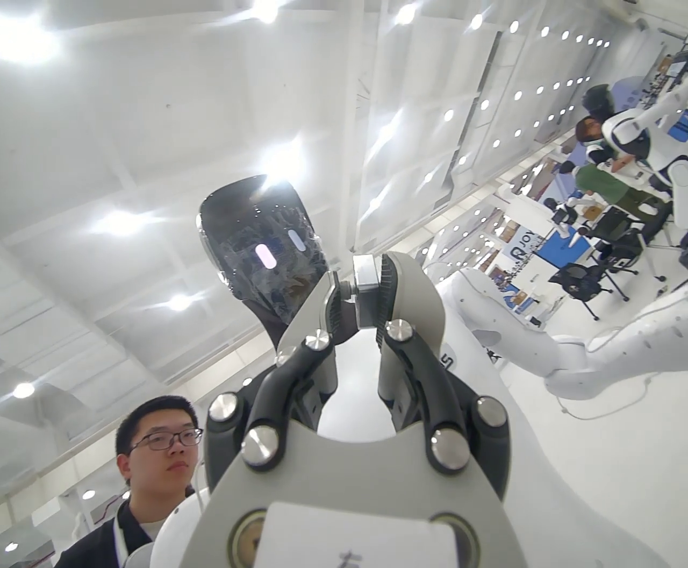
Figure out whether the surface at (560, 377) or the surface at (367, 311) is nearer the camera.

Pretty sure it's the surface at (367, 311).

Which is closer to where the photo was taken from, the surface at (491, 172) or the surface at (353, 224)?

The surface at (353, 224) is closest.

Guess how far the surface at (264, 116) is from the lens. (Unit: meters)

3.19 meters, roughly.

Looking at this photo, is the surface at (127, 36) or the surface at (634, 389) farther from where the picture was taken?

The more distant is the surface at (127, 36).

